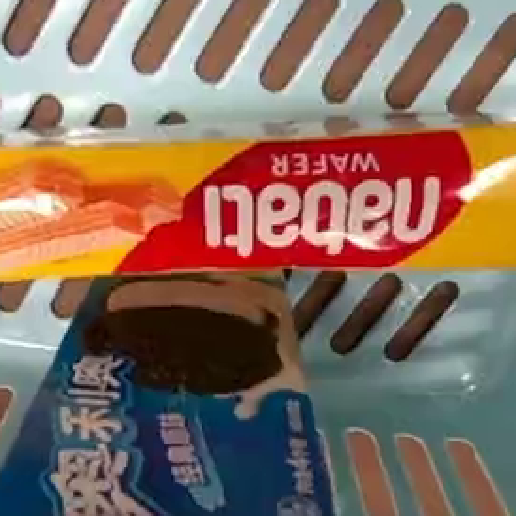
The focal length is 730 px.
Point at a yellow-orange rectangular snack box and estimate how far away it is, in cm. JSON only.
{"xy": [413, 194], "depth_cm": 16.5}
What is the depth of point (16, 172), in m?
0.165
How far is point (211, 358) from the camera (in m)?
0.165
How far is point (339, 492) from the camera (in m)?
0.243
